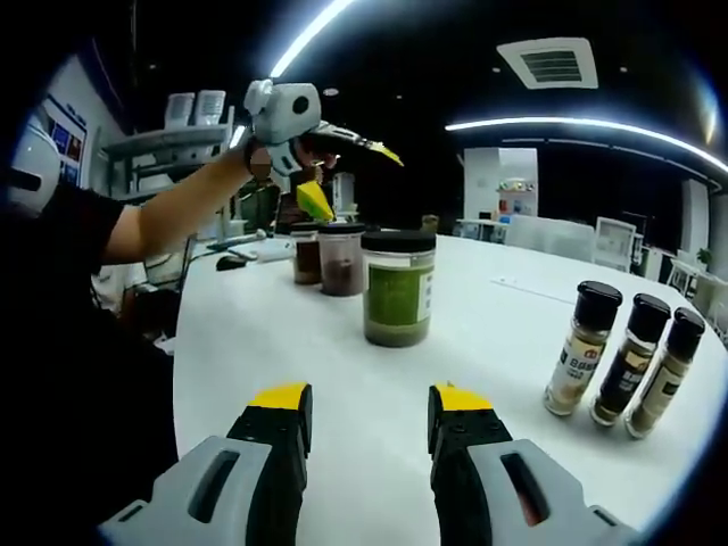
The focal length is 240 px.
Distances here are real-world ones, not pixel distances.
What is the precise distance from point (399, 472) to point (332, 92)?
3.77 metres

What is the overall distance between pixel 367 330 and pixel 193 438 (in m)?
0.22

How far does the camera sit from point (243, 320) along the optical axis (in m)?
0.32

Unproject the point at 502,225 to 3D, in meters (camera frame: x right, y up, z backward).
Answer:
(1.900, 0.700, -3.005)

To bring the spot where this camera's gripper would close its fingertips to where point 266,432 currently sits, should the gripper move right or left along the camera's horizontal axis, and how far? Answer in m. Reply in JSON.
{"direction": "left", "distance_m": 0.046}

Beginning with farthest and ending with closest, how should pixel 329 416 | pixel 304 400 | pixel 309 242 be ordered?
1. pixel 309 242
2. pixel 329 416
3. pixel 304 400

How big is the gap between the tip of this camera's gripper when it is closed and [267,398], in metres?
0.07

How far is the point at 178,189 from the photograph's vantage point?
24.5 cm

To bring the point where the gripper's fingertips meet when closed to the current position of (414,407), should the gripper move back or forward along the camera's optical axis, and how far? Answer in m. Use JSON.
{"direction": "forward", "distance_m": 0.045}

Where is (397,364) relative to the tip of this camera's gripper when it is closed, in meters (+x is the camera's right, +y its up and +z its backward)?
(0.018, -0.036, -0.103)

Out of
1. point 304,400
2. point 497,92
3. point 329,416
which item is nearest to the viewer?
point 304,400

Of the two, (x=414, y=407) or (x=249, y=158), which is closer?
(x=414, y=407)

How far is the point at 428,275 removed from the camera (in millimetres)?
246

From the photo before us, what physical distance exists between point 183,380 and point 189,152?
3485mm

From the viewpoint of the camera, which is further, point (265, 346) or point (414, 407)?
point (265, 346)

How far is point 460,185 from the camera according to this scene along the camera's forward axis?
529.2 centimetres

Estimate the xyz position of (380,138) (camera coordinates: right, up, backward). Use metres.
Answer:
(0.245, 2.868, -4.463)

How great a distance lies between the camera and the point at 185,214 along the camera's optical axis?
0.26 meters

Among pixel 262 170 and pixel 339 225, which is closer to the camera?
pixel 262 170

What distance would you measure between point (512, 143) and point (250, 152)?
17.585ft

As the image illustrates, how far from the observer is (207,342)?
0.824 feet

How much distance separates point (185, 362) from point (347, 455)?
0.21 meters

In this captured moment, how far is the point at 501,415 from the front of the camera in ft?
0.49

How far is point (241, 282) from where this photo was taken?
497 mm

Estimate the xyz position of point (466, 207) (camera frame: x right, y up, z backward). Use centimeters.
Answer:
(236.9, 162.7, -531.7)

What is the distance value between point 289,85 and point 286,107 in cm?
3.3

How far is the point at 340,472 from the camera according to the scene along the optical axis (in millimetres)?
114
